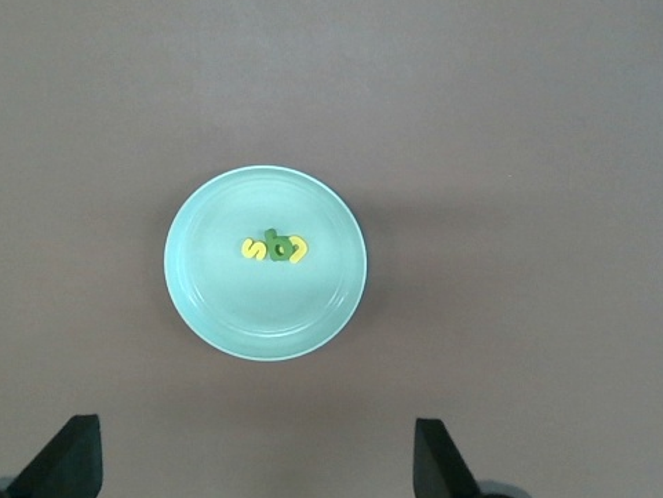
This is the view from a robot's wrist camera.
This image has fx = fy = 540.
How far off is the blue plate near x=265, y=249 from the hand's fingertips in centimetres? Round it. 37 centimeters
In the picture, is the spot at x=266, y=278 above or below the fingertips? above
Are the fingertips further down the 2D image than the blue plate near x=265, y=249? yes
